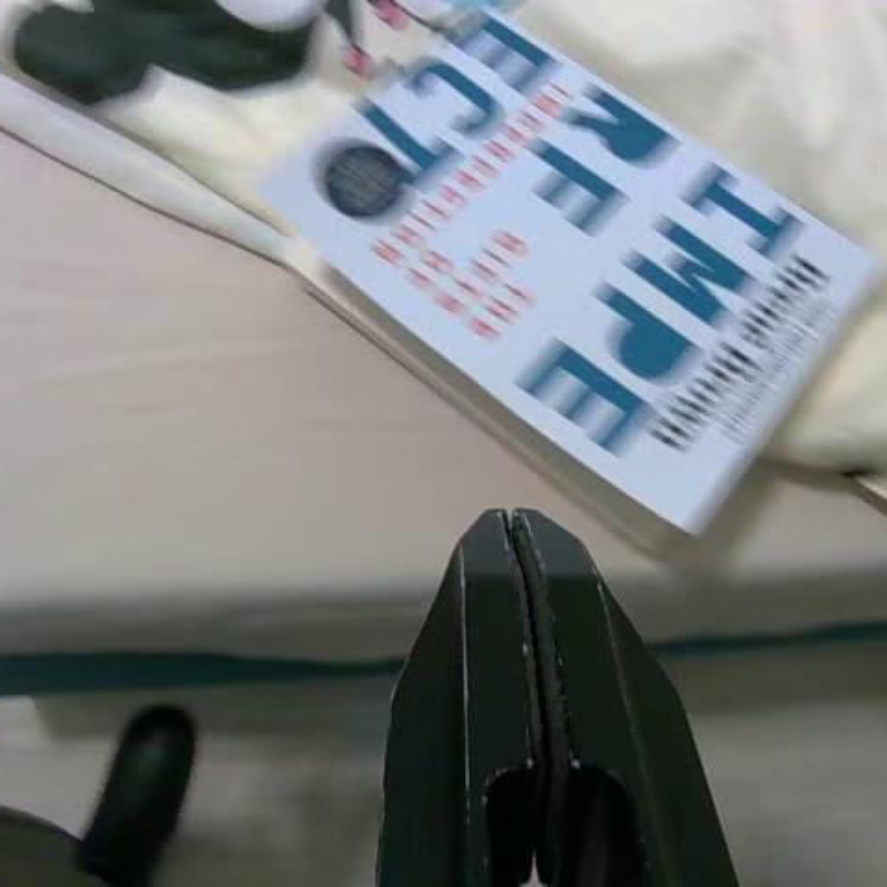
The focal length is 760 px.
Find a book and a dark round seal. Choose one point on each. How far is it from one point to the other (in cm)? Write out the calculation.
Book: pixel (553, 254), depth ~ 31.6 cm
Dark round seal: pixel (364, 176), depth ~ 32.8 cm
Gap in the image plane ~ 8.9 cm
Depth gap = 32.8 - 31.6 = 1.2 cm
Total distance = sqrt(gap in the image plane**2 + depth gap**2) = sqrt(8.9**2 + 1.2**2) = 9.0 cm
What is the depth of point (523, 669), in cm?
7.4
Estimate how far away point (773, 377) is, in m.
0.309
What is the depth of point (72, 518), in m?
0.346
